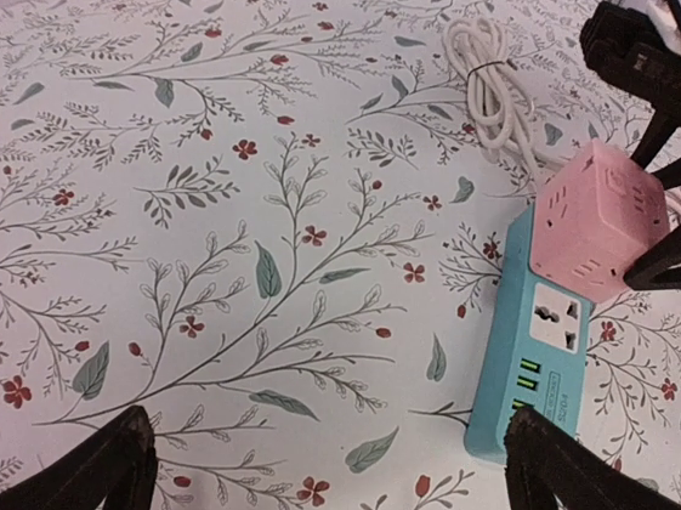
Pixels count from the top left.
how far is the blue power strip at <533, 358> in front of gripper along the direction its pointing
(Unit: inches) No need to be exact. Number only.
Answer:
3
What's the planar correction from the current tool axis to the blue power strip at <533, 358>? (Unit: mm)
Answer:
102 right / 52 down
